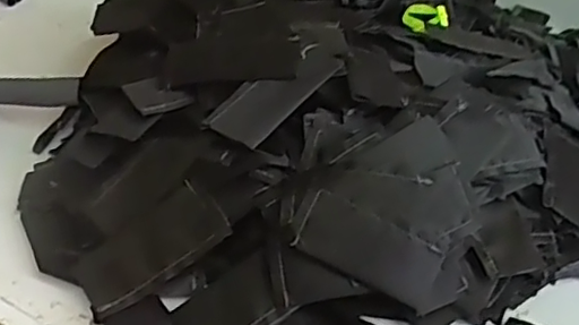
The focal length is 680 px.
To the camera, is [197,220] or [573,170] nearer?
[197,220]

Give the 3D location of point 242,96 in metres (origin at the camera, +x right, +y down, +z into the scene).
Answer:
(-0.038, -0.052, 0.546)

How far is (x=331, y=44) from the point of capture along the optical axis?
1.927ft

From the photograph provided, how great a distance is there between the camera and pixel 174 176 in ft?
1.759

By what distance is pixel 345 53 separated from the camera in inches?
22.91

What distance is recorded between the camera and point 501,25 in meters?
0.872

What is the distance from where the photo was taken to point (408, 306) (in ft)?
1.689

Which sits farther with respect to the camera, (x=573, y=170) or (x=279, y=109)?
(x=573, y=170)

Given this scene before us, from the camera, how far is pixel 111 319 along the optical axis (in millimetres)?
487

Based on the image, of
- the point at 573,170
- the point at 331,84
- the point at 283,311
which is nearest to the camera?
the point at 283,311

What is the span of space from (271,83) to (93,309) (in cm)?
22.4

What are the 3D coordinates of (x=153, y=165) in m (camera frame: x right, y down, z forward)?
(-0.110, 0.003, 0.545)

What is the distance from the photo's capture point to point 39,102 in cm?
63.9

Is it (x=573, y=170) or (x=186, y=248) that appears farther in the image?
(x=573, y=170)

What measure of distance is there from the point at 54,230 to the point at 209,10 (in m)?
0.241

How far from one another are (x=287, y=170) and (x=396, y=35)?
0.261m

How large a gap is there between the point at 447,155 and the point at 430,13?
318 mm

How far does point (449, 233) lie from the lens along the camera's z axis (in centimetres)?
52.1

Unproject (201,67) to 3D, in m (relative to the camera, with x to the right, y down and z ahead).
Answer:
(-0.074, -0.081, 0.577)

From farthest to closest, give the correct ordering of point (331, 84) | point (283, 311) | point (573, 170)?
point (573, 170) > point (331, 84) > point (283, 311)

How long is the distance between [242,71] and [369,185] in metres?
0.147

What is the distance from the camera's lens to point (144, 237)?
1.722 feet

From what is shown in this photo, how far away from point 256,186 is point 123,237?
112 millimetres
